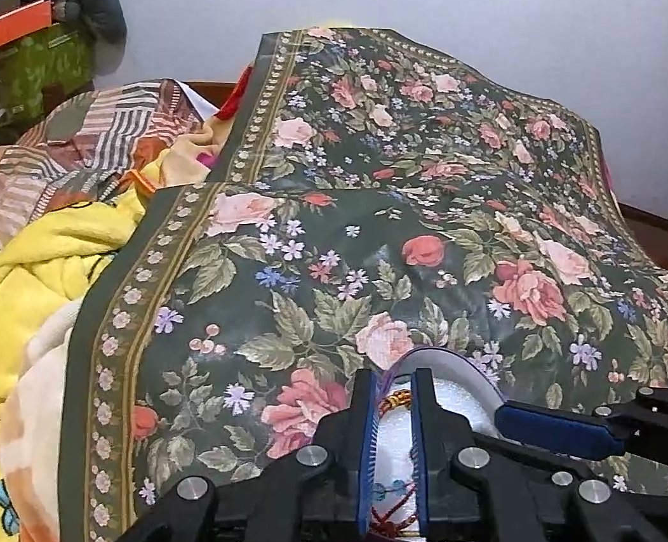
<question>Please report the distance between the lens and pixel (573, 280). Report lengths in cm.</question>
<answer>25.4 cm.</answer>
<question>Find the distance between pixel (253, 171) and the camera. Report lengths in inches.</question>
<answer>16.2 in.</answer>
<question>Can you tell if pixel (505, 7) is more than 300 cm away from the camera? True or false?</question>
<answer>False.</answer>
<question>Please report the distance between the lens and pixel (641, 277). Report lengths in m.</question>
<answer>0.286 m.</answer>
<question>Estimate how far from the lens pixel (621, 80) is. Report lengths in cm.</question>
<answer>115.9 cm.</answer>
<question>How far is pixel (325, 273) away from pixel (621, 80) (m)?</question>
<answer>1.703 m.</answer>
